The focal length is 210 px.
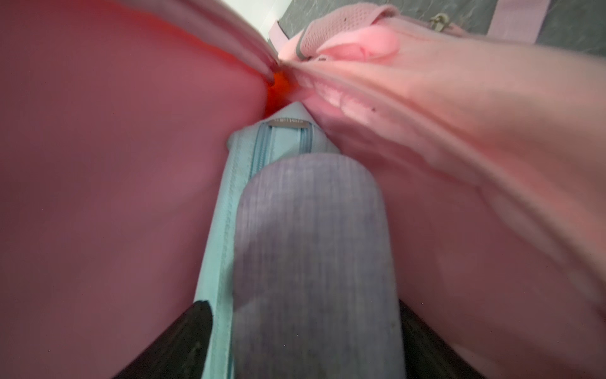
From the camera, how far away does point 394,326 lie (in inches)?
2.89

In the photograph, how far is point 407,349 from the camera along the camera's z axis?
2.90 inches

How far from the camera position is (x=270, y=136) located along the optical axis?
0.11m

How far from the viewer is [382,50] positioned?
0.316ft

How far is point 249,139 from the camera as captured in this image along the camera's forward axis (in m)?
0.12

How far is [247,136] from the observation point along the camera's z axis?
11.5cm

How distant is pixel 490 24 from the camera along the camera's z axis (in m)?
0.14

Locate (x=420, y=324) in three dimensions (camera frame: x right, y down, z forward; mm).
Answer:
(43, 44, 73)

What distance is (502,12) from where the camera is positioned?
0.464 ft

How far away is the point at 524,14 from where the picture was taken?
13.3 centimetres
